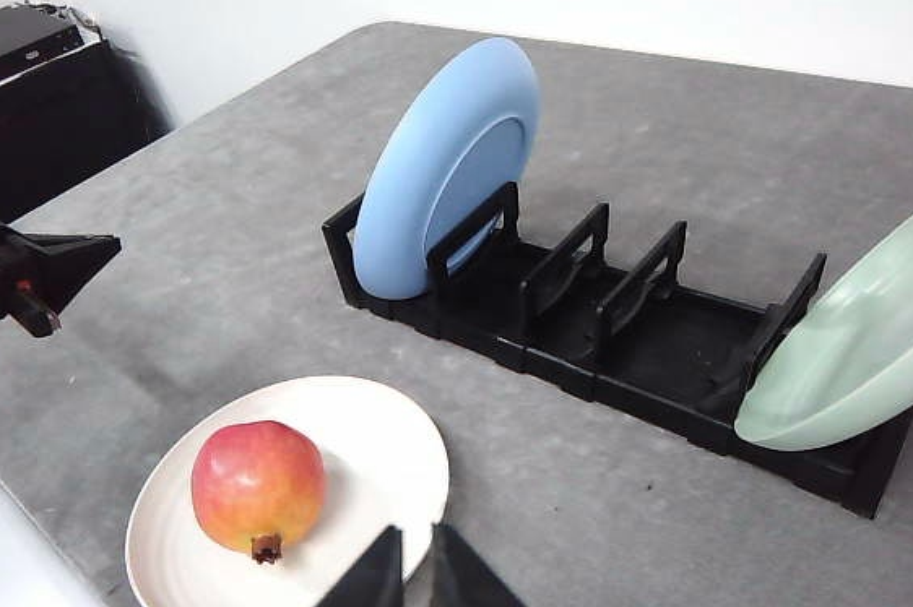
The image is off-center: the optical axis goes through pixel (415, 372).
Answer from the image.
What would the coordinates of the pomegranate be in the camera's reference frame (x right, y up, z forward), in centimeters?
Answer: (-8.8, -5.8, 41.2)
